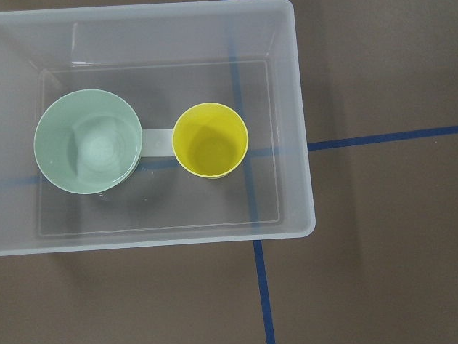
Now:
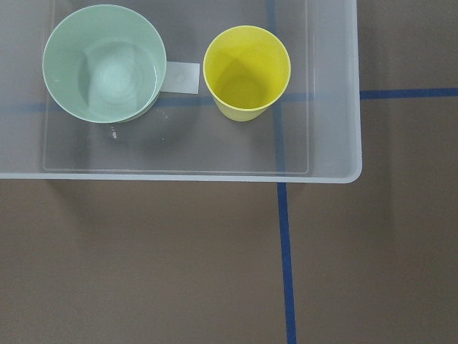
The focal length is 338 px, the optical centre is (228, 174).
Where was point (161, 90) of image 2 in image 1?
[141, 156]
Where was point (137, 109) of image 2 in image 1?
[120, 175]
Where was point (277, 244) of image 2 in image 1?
[256, 289]
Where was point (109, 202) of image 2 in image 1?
[100, 262]
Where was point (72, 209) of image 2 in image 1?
[66, 271]
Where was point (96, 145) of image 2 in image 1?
[85, 210]
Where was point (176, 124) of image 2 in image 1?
[156, 185]
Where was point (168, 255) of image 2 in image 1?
[155, 307]
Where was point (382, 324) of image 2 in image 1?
out of view
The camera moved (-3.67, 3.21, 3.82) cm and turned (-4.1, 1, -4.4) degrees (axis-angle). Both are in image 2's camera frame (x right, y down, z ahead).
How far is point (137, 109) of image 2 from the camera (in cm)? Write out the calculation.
In image 1: (120, 175)
Lens distortion: small
With the camera's turn undone = (120, 175) rotated by (4.1, -1, 4.4) degrees = (114, 142)
Disparity in y = 142 - 109 = 33 px
Pixels from centre = 142 - 174 = -32 px
Depth = (focal length * move down - pixels from centre * move ahead) / disparity = (338 * 3.21 - (-32) * 3.82) / 33 = (1084.98 - (-122.24)) / 33 = 1207.22 / 33 = 36.6 cm
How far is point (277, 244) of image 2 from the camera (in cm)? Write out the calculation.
In image 1: (256, 289)
Lens distortion: small
With the camera's turn undone = (256, 289) rotated by (4.1, -1, 4.4) degrees = (242, 264)
Disparity in x = 242 - 277 = -35 px
Pixels from centre = 242 - 228 = 14 px
Depth = (focal length * move right - pixels from centre * move ahead) / disparity = (338 * (-3.67) - 14 * 3.82) / (-35) = (-1240.46 - 53.48) / (-35) = -1293.94 / (-35) = 37.0 cm
